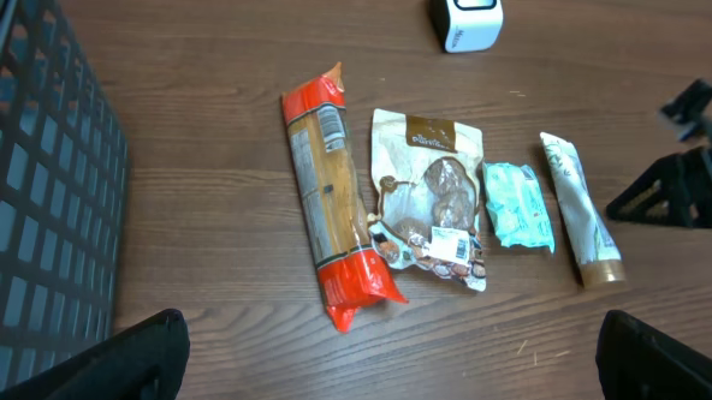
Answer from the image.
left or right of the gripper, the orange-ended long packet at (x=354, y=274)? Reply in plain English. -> To center on the orange-ended long packet at (x=354, y=274), the arm must translate left.
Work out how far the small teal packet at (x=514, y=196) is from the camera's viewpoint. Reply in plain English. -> The small teal packet at (x=514, y=196) sits 49.2cm from the camera.
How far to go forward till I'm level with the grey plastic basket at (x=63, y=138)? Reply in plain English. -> Ignoring sideways offset, the grey plastic basket is ahead of the fingertips along the tool axis by 18.6cm.
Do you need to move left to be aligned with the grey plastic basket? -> Yes.
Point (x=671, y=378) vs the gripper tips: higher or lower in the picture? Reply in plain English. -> Point (x=671, y=378) is lower in the picture.
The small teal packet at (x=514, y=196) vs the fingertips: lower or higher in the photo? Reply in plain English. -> The small teal packet at (x=514, y=196) is higher in the photo.
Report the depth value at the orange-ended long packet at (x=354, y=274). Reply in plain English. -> Along the camera's viewing axis, the orange-ended long packet at (x=354, y=274) is 38.9cm out.
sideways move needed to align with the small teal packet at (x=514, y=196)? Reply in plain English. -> Lining my fingers up with the small teal packet at (x=514, y=196) takes a sideways move of 16.0cm to the right.
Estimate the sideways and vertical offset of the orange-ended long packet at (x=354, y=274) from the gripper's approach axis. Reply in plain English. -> The sideways and vertical offset from the gripper's axis to the orange-ended long packet at (x=354, y=274) is 3.2cm to the left and 17.2cm down.
